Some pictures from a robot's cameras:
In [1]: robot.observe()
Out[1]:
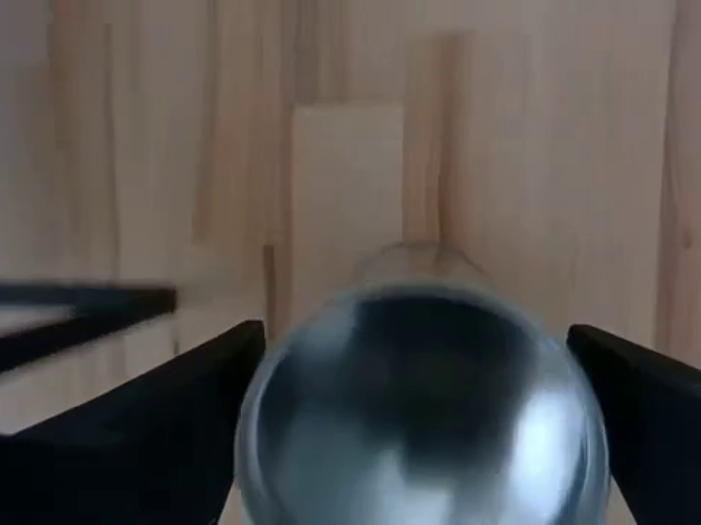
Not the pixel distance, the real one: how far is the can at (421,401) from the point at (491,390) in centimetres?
1.3 cm
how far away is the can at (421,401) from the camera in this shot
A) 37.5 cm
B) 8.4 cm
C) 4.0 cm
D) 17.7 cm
B) 8.4 cm
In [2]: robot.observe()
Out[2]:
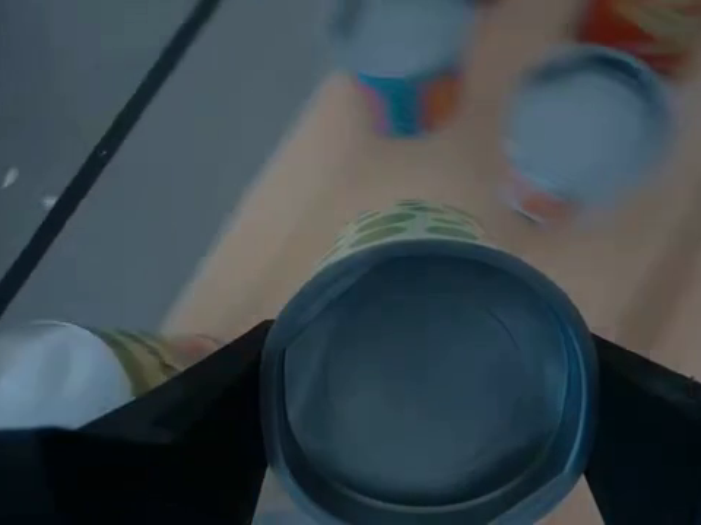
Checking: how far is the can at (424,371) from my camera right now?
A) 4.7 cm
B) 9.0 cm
B) 9.0 cm
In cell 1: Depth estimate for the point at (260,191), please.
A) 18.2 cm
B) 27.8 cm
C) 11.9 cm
A) 18.2 cm
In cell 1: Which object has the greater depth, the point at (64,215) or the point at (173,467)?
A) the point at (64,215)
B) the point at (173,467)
A) the point at (64,215)
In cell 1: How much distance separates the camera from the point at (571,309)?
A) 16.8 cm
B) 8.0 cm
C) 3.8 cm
A) 16.8 cm
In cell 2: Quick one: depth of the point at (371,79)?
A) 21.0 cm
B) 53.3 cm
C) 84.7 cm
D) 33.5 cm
A) 21.0 cm
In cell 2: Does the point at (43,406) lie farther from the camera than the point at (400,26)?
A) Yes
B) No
B) No
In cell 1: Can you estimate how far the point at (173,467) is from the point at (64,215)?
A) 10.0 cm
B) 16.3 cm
B) 16.3 cm
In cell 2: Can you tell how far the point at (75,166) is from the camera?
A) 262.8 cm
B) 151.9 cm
B) 151.9 cm
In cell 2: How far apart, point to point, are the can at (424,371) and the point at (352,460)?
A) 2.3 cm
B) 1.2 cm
A) 2.3 cm
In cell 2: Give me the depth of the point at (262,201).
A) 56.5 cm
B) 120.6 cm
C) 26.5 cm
C) 26.5 cm
